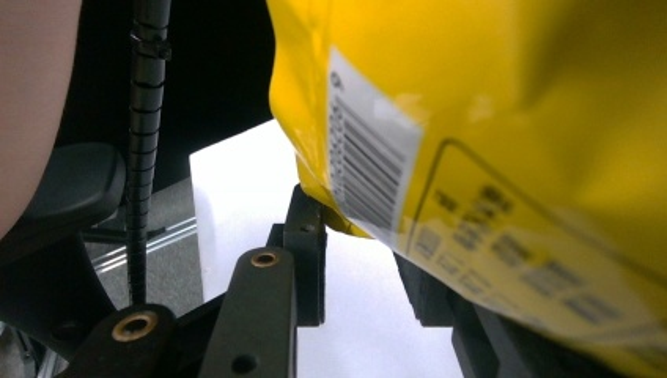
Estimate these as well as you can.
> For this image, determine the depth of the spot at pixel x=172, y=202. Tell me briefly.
131.2 cm or so.
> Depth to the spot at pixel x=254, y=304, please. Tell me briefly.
About 6.1 cm from the camera.
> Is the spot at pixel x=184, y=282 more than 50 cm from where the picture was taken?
Yep
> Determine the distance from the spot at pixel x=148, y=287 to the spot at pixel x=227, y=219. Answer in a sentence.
The distance is about 95.5 cm.
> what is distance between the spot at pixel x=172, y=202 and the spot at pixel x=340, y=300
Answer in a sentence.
My estimate is 125.3 cm.
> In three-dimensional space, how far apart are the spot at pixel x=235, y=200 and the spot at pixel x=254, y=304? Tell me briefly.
approx 25.8 cm
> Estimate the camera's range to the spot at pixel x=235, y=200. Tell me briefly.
Maybe 30.7 cm.
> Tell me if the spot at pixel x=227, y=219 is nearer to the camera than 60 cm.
Yep
